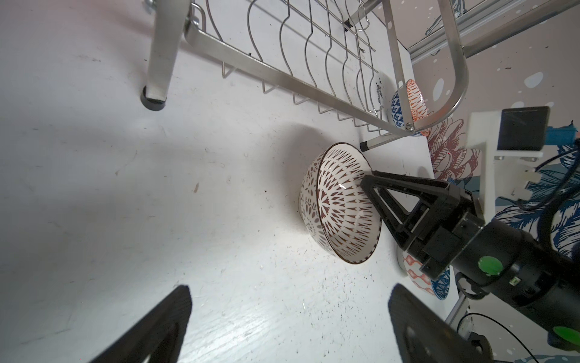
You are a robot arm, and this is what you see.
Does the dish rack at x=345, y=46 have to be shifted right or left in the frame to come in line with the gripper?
left
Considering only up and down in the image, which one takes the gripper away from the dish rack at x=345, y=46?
down
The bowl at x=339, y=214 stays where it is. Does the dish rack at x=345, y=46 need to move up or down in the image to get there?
down
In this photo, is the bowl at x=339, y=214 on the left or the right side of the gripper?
right
